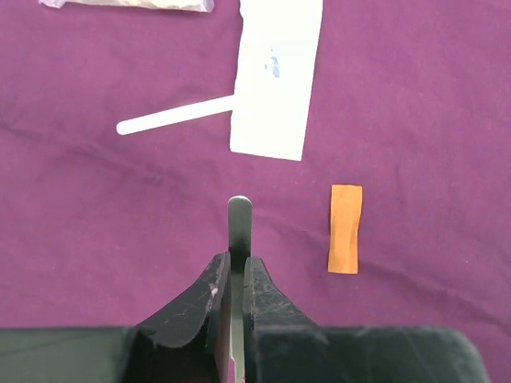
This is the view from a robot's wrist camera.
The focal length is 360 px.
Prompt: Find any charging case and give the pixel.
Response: The camera can't see the charging case from here.

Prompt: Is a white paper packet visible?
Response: yes

